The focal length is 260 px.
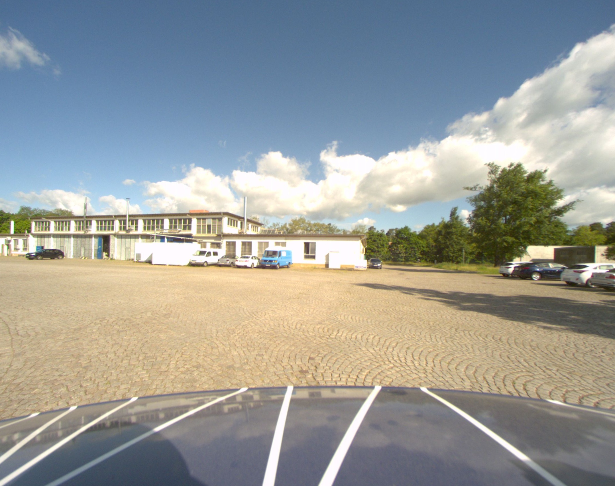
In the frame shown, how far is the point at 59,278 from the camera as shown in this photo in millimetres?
13687

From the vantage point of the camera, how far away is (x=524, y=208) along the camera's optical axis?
26.5 metres

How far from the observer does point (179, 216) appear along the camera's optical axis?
38014 mm

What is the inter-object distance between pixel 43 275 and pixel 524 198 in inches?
1546

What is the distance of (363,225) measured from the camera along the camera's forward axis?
81.6 meters

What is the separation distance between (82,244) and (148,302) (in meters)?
48.4

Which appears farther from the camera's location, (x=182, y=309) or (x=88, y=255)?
(x=88, y=255)

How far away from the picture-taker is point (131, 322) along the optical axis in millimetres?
5604

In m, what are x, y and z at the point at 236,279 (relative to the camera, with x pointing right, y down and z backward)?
(-4.47, 2.27, -15.68)

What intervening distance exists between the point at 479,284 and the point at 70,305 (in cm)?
2248

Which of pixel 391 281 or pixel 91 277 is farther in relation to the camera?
pixel 391 281

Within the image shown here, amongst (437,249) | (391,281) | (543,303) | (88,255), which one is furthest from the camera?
(437,249)

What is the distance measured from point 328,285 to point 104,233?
142ft

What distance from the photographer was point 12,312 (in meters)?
6.28

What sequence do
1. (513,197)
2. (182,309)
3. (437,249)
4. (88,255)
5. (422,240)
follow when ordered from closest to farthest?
(182,309) < (513,197) < (88,255) < (437,249) < (422,240)

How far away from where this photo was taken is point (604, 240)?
6643cm

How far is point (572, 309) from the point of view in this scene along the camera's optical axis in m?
10.4

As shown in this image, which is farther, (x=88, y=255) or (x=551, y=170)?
(x=88, y=255)

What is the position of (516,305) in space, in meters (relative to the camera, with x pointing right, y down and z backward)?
(8.65, 2.62, -11.32)

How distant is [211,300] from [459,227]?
6332 centimetres

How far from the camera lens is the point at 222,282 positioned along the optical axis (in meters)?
13.9

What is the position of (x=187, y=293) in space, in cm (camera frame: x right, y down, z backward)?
(-474, 198, -983)

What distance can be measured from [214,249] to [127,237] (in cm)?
2048
